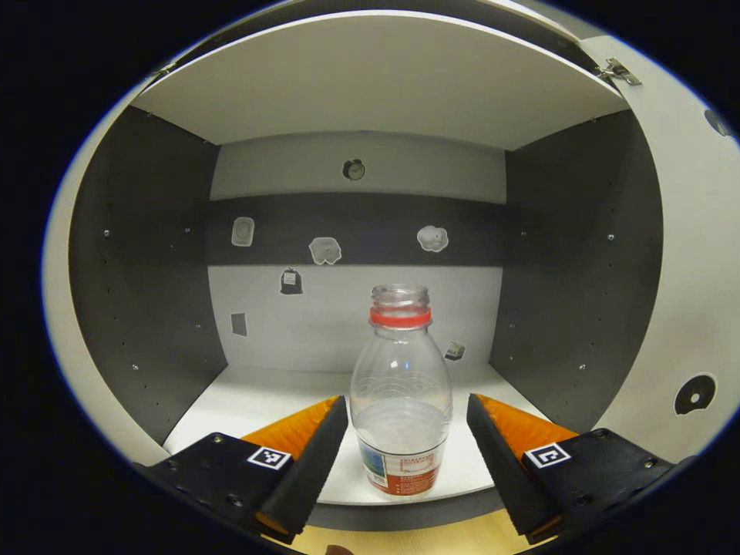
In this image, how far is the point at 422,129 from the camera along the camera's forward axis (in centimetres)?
30.2

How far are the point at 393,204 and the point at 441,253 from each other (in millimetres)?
112

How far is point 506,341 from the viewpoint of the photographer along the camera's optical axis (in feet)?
1.155

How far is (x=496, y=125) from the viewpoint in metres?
0.240

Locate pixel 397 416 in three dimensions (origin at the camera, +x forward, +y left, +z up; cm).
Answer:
(11.0, -1.1, -8.3)

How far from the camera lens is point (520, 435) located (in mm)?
75

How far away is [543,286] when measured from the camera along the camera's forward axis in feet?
0.858

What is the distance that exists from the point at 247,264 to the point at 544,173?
454mm

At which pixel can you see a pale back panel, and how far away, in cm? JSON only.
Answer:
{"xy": [348, 316], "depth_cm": 37.9}

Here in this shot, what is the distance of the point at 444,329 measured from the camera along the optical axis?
0.389 meters

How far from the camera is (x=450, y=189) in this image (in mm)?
346

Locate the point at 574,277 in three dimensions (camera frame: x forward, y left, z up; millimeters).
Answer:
(203, -222, 0)

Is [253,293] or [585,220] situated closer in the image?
[585,220]

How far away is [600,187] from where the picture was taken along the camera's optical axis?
148 millimetres

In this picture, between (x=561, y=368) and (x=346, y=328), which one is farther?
(x=346, y=328)

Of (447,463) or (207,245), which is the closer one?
(447,463)

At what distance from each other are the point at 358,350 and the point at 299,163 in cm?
35.0

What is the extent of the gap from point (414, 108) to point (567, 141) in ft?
0.643
